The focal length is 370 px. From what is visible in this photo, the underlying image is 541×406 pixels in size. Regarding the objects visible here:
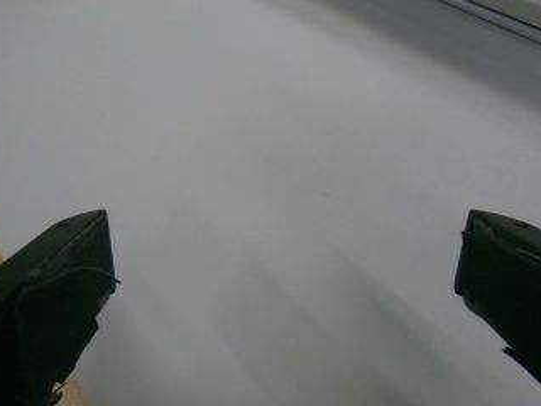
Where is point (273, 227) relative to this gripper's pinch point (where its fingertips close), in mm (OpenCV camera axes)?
(-2, 3, 32)

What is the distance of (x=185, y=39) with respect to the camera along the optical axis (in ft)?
0.666

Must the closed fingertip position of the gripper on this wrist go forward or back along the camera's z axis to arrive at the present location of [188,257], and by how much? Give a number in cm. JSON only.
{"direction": "forward", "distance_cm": 2.7}

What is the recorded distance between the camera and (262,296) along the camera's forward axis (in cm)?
13.2

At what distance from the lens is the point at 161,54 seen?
0.650ft

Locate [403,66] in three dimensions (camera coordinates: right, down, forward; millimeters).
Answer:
(65, -67, 184)

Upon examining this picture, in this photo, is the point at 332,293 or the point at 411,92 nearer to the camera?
the point at 332,293

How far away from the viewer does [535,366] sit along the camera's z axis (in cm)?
7.2

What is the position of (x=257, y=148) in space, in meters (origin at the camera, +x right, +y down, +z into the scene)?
(-0.006, -0.025, 0.164)

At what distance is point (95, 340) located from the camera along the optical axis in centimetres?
12.7

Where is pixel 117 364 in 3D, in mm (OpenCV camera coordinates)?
(-52, 55, 123)

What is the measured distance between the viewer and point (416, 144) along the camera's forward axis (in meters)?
0.161

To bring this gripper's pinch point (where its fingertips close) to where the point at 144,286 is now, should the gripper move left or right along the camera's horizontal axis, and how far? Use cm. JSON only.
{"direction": "left", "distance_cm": 5.0}

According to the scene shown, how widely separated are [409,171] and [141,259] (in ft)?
0.375

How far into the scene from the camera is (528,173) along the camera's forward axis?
152 mm

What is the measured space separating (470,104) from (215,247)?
132 mm

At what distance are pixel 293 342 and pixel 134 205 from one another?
0.278 feet

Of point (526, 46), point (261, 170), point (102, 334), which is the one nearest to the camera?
point (102, 334)

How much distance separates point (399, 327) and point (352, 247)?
3.1 cm

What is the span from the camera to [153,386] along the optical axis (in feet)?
0.391

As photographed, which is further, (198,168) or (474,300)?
(198,168)

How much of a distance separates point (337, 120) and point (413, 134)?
33 millimetres

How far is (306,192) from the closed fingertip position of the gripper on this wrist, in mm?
42

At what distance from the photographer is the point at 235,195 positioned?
0.153 meters

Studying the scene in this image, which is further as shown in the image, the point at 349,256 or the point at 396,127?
the point at 396,127

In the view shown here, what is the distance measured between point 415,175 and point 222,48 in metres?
0.121

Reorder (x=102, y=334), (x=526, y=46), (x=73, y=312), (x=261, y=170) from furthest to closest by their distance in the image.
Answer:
1. (x=526, y=46)
2. (x=261, y=170)
3. (x=102, y=334)
4. (x=73, y=312)
